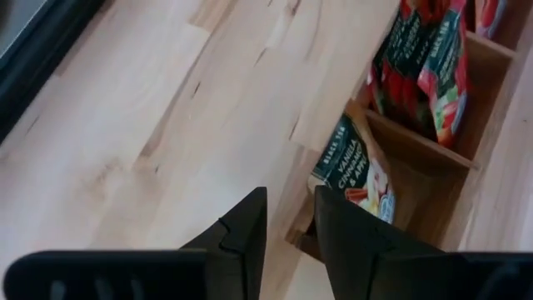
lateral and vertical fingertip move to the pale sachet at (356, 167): 3.3 cm to the right; 0.4 cm up.
